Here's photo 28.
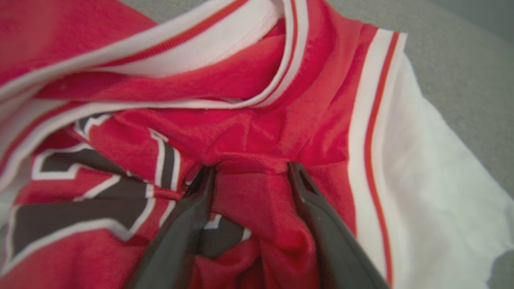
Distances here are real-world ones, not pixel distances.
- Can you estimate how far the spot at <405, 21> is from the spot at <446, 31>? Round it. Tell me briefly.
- Best guess: 4cm.
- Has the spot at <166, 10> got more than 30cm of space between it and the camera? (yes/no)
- No
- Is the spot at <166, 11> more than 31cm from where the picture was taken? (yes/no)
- No
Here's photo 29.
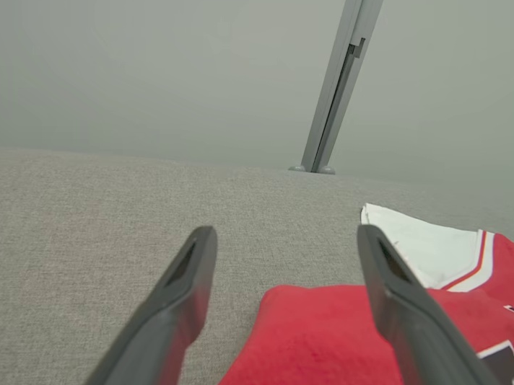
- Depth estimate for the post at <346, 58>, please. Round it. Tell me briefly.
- Approximately 63cm.
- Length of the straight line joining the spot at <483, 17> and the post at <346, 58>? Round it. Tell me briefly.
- ~28cm
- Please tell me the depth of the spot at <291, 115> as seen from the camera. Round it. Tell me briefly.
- Close to 66cm.
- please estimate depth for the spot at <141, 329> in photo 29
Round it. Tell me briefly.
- The camera is 7cm from the spot at <141, 329> in photo 29.
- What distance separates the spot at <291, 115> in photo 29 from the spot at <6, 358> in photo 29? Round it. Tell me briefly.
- That's roughly 56cm.
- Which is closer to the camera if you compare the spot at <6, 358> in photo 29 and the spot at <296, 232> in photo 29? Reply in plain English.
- The spot at <6, 358> in photo 29, by the look of it.
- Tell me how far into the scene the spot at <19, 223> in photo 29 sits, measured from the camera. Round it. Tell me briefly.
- Maybe 26cm.
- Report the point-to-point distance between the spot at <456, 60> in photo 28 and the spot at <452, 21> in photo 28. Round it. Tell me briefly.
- Straight line: 5cm.
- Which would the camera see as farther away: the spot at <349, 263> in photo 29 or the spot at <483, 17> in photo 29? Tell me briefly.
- The spot at <483, 17> in photo 29 is the farther one.
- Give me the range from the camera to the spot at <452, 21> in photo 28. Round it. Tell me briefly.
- It's 15cm away.
